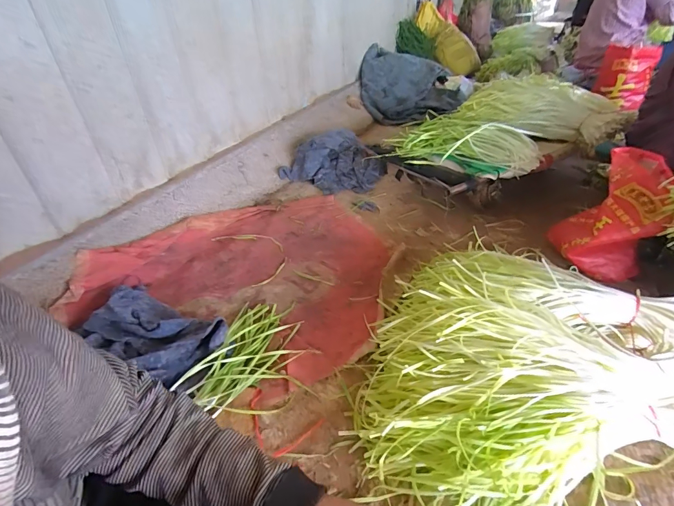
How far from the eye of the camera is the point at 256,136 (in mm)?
1927

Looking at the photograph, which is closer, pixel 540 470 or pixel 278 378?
pixel 540 470

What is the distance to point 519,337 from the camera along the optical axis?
0.76 meters

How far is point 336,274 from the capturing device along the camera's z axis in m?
1.21

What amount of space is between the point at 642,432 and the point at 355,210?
1.14 meters

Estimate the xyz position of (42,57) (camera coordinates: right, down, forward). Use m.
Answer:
(-0.838, -0.558, 1.053)

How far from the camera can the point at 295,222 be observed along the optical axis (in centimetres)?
149.6

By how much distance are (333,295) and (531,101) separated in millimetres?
1247

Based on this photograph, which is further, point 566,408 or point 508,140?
point 508,140

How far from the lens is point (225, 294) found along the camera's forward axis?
1163 mm

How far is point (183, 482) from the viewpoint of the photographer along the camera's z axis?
30.6 cm

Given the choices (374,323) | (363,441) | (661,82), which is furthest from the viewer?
(661,82)

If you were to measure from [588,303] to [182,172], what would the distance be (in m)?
1.48

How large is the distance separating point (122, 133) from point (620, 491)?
1.66 meters

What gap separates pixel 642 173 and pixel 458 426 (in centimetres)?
97.4

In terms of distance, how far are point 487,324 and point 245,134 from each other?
1640mm

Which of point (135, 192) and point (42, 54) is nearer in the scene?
point (42, 54)

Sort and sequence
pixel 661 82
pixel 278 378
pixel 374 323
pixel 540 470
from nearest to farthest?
pixel 540 470 < pixel 278 378 < pixel 374 323 < pixel 661 82

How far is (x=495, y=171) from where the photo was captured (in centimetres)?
138.5

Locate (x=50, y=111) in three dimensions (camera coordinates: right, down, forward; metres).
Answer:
(-0.843, -0.417, 1.087)

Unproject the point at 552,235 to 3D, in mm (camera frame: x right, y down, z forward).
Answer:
(743, -61, 1270)

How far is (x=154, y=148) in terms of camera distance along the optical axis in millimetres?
1424

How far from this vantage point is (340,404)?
0.85 meters
